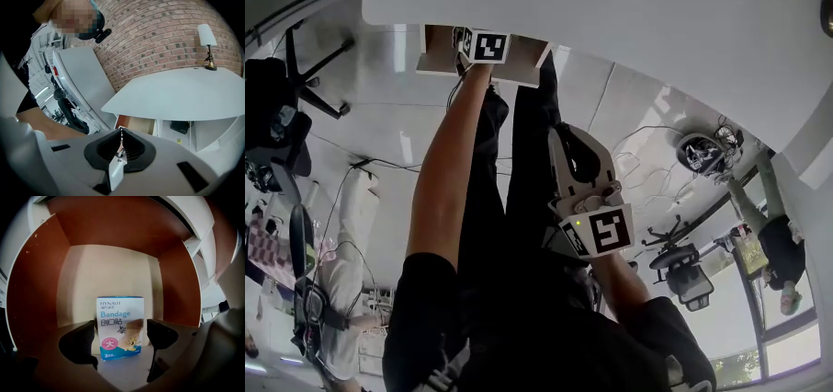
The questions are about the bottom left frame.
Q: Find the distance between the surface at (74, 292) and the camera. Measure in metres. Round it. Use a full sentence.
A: The surface at (74, 292) has a depth from the camera of 0.10m.
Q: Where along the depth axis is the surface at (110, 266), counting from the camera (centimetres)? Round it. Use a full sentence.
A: Looking through the camera, the surface at (110, 266) is about 12cm away.
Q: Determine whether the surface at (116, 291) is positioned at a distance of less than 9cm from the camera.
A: nope
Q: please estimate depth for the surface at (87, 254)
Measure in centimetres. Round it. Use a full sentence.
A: Along the camera's viewing axis, the surface at (87, 254) is 11cm out.
